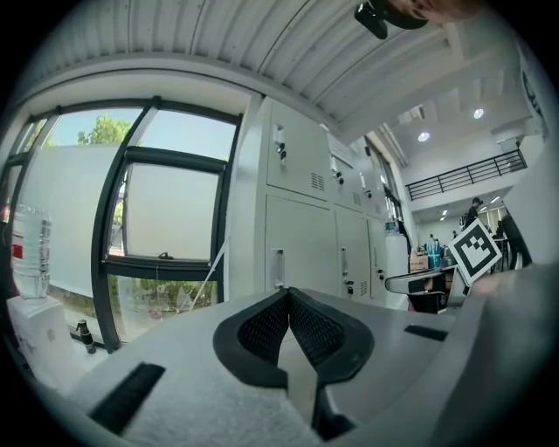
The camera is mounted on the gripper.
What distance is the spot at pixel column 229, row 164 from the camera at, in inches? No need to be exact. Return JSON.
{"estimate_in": 39}
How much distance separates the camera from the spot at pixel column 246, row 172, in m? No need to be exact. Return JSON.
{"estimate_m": 0.47}
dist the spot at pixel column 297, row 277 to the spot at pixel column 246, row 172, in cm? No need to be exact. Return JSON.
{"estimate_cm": 41}
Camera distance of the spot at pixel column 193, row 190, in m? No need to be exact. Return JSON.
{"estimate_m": 0.92}
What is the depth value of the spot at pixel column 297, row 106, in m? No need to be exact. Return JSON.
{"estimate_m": 1.14}
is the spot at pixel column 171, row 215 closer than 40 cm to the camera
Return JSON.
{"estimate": false}
